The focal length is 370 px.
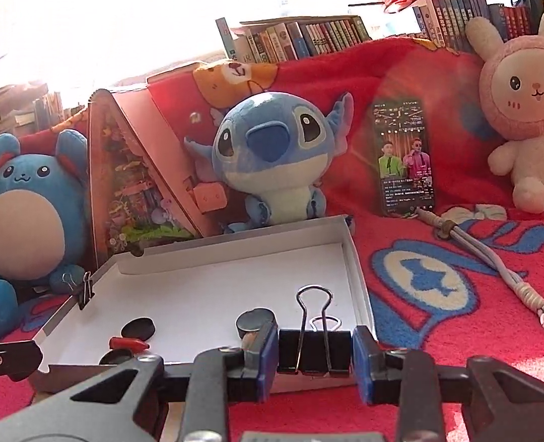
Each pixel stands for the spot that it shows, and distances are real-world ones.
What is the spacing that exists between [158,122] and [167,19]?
1.152 ft

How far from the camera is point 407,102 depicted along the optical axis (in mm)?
483

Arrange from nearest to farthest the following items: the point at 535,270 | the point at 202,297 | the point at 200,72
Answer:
1. the point at 535,270
2. the point at 202,297
3. the point at 200,72

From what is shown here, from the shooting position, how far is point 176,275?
1.445 feet

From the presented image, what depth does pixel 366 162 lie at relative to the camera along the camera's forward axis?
0.504m

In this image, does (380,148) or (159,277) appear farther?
(380,148)

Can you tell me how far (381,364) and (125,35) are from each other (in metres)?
0.828

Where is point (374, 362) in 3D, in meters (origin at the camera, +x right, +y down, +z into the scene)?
(0.027, 0.038, 0.093)

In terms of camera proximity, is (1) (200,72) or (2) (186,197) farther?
(1) (200,72)

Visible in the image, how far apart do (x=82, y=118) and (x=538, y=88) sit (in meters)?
0.644

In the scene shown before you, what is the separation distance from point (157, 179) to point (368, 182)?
27.8 centimetres

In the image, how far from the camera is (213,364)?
0.087m

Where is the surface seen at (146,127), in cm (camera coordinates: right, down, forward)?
(-15.9, -11.7, 44.6)

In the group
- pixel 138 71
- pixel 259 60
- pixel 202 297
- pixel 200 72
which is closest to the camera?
pixel 202 297

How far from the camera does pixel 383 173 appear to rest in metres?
0.494

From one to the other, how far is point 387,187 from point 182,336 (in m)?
0.330

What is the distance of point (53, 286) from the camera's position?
46.3 centimetres

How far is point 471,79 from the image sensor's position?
1.523 feet

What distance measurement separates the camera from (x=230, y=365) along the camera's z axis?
9.4 centimetres

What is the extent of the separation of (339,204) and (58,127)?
1.441ft

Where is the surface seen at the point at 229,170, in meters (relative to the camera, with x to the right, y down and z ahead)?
(-0.050, -0.059, 0.436)

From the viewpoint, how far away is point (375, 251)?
39.5 centimetres
